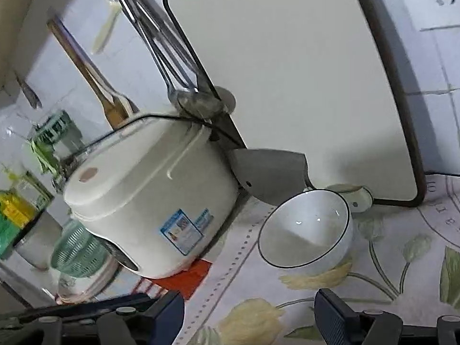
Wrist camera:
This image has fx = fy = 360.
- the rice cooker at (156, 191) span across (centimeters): 23.1
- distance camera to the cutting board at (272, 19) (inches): 14.5
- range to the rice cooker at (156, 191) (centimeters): 50.1
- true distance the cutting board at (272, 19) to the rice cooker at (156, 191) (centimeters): 28.6
